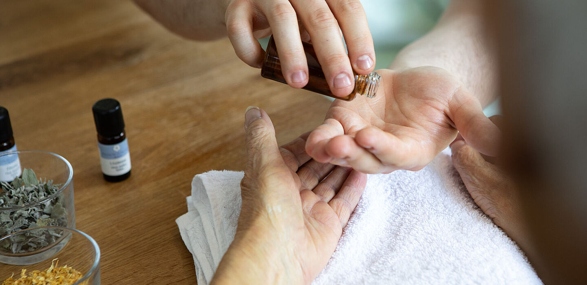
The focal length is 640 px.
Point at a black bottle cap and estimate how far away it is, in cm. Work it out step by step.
Pixel: (108, 117)
Endpoints: (102, 99), (114, 136)
Apparent span = √((114 − 102)² + (136 − 99)²) = 39 px
True span ≈ 3.2 cm
Distance from the camera = focal length × true span / apparent span = 640 × 3.2 / 39 = 52.5 cm
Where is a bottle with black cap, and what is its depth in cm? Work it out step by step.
Pixel: (111, 140)
Endpoints: (105, 98), (118, 180)
Apparent span = √((118 − 105)² + (180 − 98)²) = 83 px
True span ≈ 7.1 cm
Distance from the camera = focal length × true span / apparent span = 640 × 7.1 / 83 = 54.7 cm
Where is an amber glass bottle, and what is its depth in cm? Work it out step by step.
Pixel: (317, 74)
Endpoints: (264, 59), (376, 90)
Apparent span = √((376 − 264)² + (90 − 59)²) = 116 px
True span ≈ 8.5 cm
Distance from the camera = focal length × true span / apparent span = 640 × 8.5 / 116 = 46.9 cm
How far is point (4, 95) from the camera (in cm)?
68.7
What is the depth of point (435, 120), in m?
0.494
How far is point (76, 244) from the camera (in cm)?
45.3
